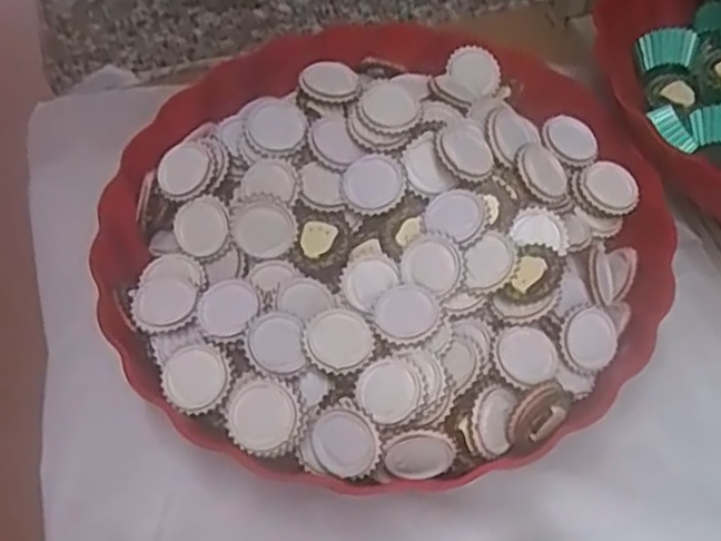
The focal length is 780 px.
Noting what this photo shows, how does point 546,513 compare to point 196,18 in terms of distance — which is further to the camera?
point 196,18

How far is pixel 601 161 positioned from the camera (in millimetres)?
360

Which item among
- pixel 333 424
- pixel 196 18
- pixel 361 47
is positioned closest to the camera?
pixel 333 424

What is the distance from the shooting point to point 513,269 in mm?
316

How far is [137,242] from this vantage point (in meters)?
0.358

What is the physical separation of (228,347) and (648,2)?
0.953 feet

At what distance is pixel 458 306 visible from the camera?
12.49 inches

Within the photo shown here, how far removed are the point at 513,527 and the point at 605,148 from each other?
17.8 centimetres

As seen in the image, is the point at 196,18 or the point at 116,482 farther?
the point at 196,18

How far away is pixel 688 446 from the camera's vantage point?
0.321 meters

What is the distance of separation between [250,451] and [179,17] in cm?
31.4

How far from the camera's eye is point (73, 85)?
473mm

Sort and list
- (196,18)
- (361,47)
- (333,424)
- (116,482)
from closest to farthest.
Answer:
1. (333,424)
2. (116,482)
3. (361,47)
4. (196,18)

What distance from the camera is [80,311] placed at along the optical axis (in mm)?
383

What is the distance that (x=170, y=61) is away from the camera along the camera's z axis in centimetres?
47.8

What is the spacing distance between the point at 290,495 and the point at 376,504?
0.036m

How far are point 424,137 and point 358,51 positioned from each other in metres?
0.084

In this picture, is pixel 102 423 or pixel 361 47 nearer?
pixel 102 423

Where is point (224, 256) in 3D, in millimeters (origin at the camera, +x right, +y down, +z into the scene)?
(-59, -5, 342)

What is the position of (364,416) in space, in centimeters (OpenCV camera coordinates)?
(0.2, 5.4, 28.1)

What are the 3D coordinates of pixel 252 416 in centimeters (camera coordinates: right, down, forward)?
(-4.0, 5.5, 28.5)

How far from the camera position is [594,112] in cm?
37.0

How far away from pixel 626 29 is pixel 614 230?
118mm
